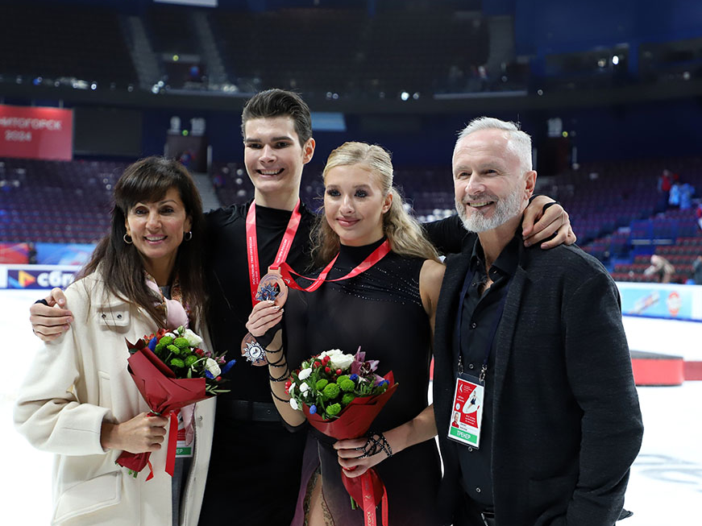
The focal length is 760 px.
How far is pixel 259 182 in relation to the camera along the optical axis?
8.53 ft

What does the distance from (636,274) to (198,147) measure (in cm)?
1590

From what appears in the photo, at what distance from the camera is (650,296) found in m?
15.2

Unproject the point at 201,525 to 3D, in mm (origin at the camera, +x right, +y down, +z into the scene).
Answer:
(-467, 819, 2370)

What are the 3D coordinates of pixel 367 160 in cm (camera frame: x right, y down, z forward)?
(5, -29, 219)

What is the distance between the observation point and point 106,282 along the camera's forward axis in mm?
2140

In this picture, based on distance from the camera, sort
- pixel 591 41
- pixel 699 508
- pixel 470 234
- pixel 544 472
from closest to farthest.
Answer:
1. pixel 544 472
2. pixel 470 234
3. pixel 699 508
4. pixel 591 41

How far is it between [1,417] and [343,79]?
2336 cm

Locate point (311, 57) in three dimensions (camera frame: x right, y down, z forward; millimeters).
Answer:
(-1485, -7743, 28677)

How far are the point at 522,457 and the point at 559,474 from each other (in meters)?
0.10

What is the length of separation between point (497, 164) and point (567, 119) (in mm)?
25777

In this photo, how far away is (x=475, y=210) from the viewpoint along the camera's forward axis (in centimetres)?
196

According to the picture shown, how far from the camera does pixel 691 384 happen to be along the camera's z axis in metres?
8.29

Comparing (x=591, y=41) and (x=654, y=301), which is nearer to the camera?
(x=654, y=301)

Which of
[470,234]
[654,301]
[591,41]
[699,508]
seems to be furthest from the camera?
[591,41]

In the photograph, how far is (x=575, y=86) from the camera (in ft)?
80.0

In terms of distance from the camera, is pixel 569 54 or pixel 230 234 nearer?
pixel 230 234

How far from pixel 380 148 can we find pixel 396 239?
28 centimetres

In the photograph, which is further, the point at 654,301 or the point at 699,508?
the point at 654,301

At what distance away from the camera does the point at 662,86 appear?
2283 centimetres

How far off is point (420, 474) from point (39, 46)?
28149 mm

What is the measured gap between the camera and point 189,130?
27.4 m

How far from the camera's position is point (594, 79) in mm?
24219
